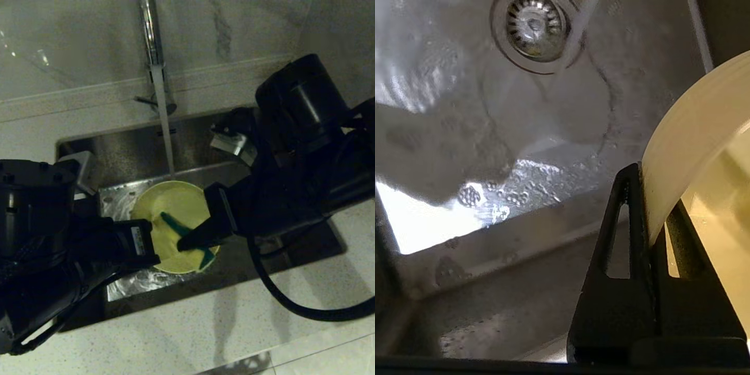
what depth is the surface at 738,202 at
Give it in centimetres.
Roughly 16.7 centimeters.
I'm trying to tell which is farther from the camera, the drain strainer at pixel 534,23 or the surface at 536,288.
The drain strainer at pixel 534,23.
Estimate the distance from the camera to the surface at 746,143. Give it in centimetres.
Roughly 14.9 centimeters.
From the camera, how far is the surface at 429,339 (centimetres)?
Roughly 30.7 centimeters.
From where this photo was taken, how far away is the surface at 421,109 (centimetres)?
Roughly 42.0 centimeters.
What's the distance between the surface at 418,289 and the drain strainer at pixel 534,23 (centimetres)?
Roughly 34.9 centimeters.
